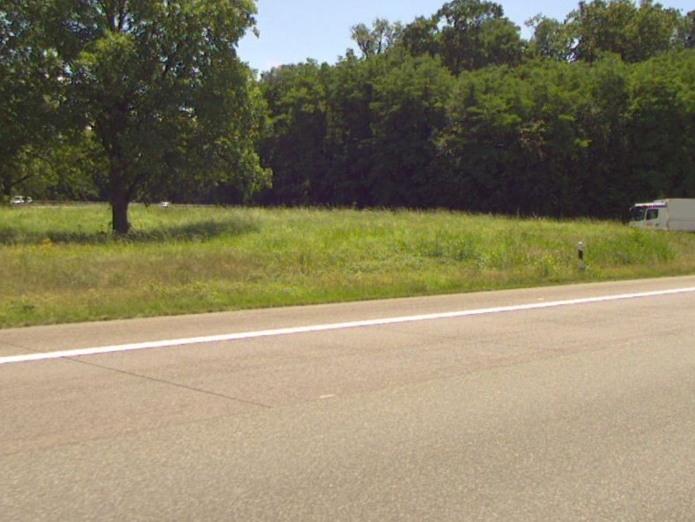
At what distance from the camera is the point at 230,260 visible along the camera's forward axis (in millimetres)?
21819

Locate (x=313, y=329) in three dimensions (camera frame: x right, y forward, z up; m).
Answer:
(-0.50, 12.22, -0.91)

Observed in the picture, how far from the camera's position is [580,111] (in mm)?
81102

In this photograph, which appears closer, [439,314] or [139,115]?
[439,314]

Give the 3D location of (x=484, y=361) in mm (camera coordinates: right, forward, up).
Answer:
(1445, 9663, -1038)

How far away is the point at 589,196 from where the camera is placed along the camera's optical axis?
8060 centimetres

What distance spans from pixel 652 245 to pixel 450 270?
1127 cm

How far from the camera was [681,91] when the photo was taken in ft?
262

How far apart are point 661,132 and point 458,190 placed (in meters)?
17.9

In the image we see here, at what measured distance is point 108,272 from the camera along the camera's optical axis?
18588mm

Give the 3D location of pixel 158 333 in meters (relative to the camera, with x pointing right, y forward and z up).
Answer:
(-2.54, 11.59, -0.94)

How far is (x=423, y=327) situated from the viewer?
1273cm

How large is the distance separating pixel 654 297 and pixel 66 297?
1161 cm

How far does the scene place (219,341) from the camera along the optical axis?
11.0m

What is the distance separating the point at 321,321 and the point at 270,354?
11.1ft

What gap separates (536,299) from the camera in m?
17.5

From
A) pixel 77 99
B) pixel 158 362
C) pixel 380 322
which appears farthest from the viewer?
pixel 77 99

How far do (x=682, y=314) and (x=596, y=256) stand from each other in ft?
35.4

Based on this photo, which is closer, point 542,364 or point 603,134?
point 542,364

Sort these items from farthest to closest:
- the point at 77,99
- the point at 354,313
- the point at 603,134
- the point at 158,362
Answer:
the point at 603,134 > the point at 77,99 > the point at 354,313 > the point at 158,362

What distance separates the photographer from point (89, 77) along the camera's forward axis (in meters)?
27.5

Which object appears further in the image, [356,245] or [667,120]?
[667,120]

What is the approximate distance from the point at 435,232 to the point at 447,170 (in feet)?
166
